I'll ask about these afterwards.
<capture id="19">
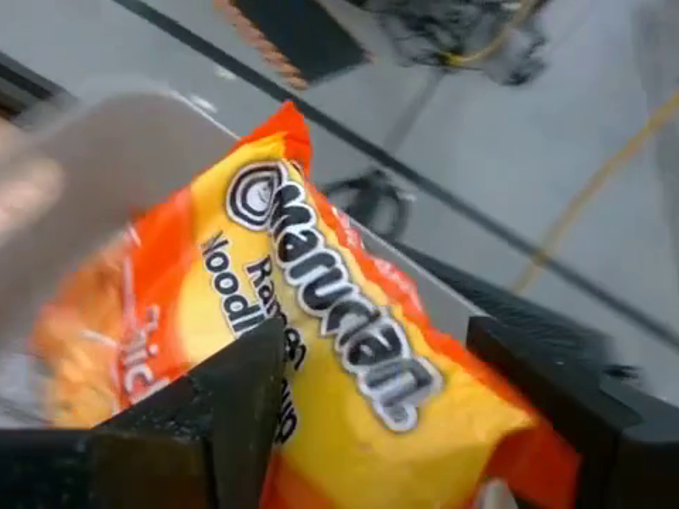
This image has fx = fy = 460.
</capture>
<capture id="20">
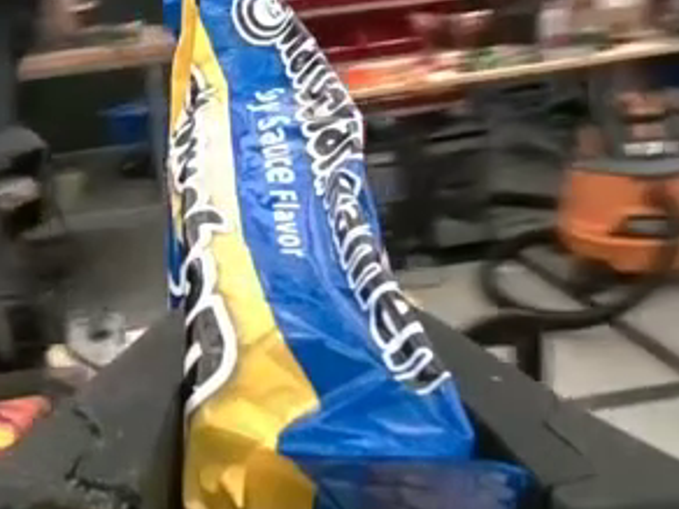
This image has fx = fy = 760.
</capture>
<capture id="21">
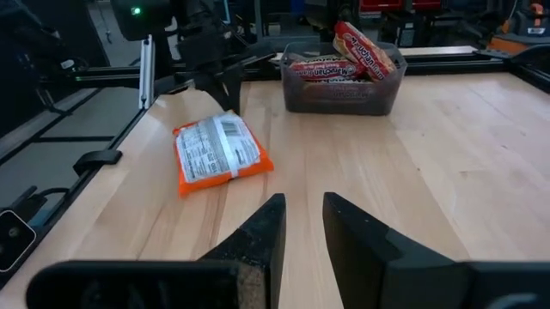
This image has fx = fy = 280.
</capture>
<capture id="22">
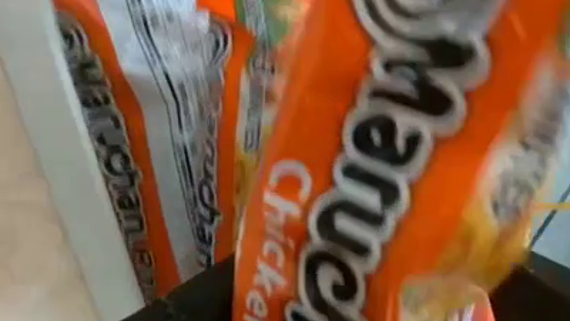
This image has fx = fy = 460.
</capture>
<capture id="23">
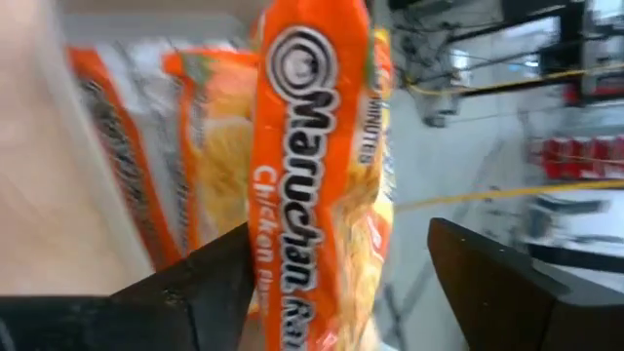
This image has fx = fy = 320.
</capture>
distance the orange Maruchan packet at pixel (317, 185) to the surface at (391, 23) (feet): 8
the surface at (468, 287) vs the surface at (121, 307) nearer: surface at (121, 307)
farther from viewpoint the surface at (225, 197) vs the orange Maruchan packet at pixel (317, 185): surface at (225, 197)
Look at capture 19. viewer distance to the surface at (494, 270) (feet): 5
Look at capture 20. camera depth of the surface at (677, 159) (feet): 8
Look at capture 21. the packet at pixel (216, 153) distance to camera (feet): 1
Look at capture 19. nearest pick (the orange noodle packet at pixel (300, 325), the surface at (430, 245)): orange noodle packet at pixel (300, 325)
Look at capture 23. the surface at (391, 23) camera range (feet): 7
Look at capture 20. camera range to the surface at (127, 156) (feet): 12
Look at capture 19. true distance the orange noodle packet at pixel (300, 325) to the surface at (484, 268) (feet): 5
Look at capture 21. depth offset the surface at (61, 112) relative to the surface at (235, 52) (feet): 7
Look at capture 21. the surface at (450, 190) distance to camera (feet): 1
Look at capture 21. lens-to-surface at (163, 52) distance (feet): 2
